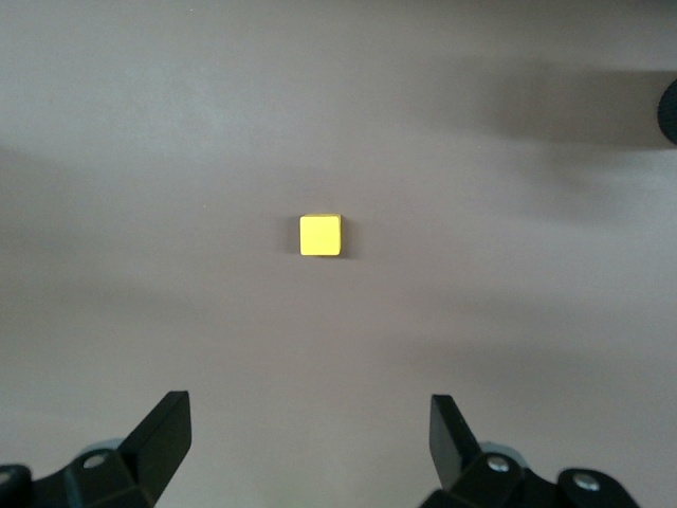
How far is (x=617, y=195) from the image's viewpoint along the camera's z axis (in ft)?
1.765

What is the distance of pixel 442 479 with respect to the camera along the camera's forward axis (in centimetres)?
13.6

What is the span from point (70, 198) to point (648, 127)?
0.788 meters

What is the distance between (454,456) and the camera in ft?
0.386

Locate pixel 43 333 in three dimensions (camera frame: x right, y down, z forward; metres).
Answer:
(-0.451, 0.119, 0.615)

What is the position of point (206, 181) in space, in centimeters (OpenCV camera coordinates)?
(-18.5, -10.2, 56.4)

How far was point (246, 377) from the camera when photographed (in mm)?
609

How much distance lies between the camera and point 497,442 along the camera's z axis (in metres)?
0.605

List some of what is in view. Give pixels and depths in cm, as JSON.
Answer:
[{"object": "block", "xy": [321, 236], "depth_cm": 52.7}]

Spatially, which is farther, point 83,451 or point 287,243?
point 83,451

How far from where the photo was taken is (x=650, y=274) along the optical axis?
55.3cm

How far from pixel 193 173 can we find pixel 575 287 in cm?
55.1

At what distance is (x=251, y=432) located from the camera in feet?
2.048

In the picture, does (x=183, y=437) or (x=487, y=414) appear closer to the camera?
(x=183, y=437)

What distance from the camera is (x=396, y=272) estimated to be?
571mm

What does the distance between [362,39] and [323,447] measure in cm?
58.0

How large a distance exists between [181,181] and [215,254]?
0.111 m

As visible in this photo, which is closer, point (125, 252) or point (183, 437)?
point (183, 437)
